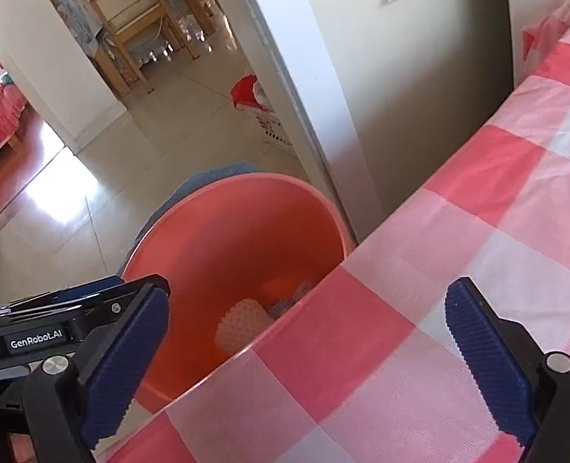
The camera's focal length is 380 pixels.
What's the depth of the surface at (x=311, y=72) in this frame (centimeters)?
34.2 centimeters
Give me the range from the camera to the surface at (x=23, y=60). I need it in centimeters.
152.4 centimeters
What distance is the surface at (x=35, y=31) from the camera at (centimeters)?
147.7 centimeters
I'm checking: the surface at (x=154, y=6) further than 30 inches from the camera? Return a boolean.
true
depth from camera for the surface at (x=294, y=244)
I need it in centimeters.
40.5 centimeters
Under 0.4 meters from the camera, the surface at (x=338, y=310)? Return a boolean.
true
